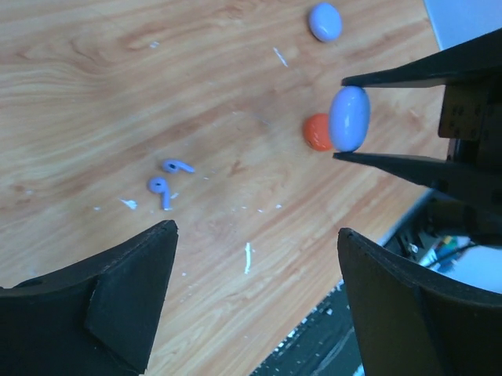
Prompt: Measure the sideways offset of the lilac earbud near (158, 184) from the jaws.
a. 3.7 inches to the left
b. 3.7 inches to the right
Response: a. 3.7 inches to the left

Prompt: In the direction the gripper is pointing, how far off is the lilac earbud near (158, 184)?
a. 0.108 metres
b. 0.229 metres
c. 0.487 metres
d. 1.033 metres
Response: a. 0.108 metres

